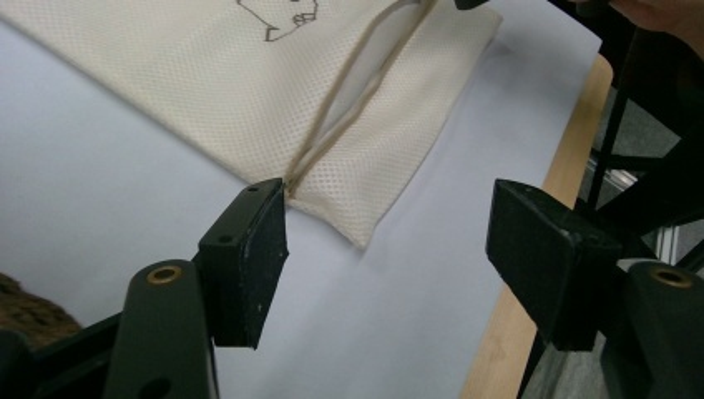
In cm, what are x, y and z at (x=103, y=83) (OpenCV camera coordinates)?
(-17.2, -8.0, 24.7)

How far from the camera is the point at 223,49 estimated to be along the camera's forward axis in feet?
0.92

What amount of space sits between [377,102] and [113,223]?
0.21 m

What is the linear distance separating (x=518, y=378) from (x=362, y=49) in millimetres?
264

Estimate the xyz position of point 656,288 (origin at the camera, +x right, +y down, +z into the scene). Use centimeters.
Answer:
(5.3, 1.5, 6.3)

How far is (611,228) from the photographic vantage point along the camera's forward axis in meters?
0.37

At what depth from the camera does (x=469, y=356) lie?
24.7 cm

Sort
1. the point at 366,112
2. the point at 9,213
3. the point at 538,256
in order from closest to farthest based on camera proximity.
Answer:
the point at 538,256 < the point at 9,213 < the point at 366,112

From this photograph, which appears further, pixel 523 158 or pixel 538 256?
pixel 523 158

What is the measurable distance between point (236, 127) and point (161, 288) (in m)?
0.21

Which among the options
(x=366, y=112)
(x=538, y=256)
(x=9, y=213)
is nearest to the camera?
(x=538, y=256)

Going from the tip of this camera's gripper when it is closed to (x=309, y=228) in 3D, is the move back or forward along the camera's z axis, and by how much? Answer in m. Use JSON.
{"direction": "forward", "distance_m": 0.140}

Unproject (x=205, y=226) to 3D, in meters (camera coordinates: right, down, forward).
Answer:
(-0.095, 0.018, 0.233)

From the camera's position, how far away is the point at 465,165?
1.000ft

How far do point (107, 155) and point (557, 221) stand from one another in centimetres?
25.9

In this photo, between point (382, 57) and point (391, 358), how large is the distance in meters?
0.24

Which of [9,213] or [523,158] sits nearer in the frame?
[9,213]

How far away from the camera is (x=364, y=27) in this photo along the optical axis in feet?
0.89

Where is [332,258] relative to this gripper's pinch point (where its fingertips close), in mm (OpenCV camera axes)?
(-23, 38, 136)

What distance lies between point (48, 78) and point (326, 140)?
0.19 meters

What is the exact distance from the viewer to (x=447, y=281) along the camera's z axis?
263 mm

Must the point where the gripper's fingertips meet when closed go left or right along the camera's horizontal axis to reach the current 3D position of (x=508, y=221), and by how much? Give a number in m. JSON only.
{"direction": "right", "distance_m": 0.031}

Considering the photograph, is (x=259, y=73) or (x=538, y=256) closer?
(x=538, y=256)

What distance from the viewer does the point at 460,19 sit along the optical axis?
0.35 m

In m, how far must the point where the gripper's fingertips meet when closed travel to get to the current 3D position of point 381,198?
0.15

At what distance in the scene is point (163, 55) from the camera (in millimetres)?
263

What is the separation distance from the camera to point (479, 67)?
0.35 m
